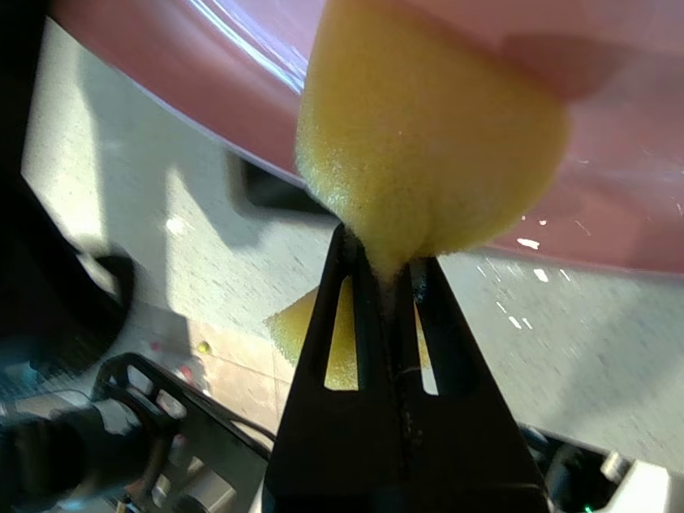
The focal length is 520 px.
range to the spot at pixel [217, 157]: 366 mm
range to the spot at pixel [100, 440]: 450 mm
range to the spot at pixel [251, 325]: 398 mm
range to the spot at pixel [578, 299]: 259 mm
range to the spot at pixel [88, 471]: 437 mm
